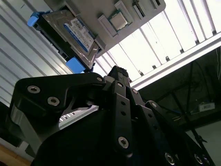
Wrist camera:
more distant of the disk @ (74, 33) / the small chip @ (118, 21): the small chip
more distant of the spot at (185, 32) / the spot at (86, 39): the spot at (185, 32)
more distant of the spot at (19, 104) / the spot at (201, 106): the spot at (201, 106)
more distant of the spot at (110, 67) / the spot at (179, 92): the spot at (179, 92)
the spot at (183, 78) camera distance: 131.6 centimeters
